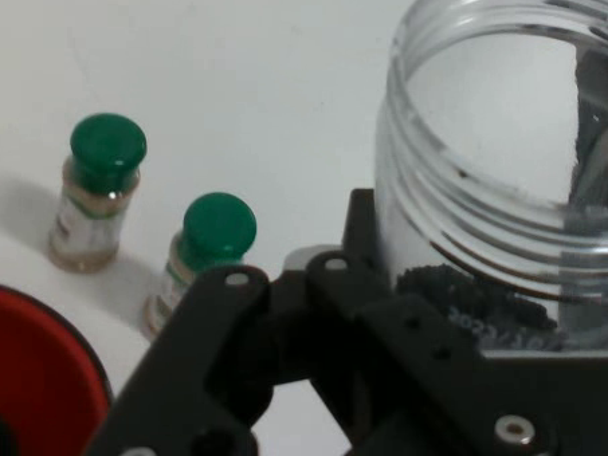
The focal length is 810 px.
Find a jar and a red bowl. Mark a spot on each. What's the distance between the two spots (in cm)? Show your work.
Jar: at (106, 144), depth ≈ 40.4 cm
Red bowl: at (6, 349), depth ≈ 38.6 cm
Difference in the image plane ≈ 10.5 cm
Depth difference = 40.4 - 38.6 = 1.8 cm
Straight-line distance = sqrt(difference in the image plane^2 + depth difference^2) = sqrt(10.5^2 + 1.8^2) = 10.7 cm
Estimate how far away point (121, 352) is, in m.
0.446
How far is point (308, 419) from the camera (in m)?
0.460
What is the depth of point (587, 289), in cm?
14.1
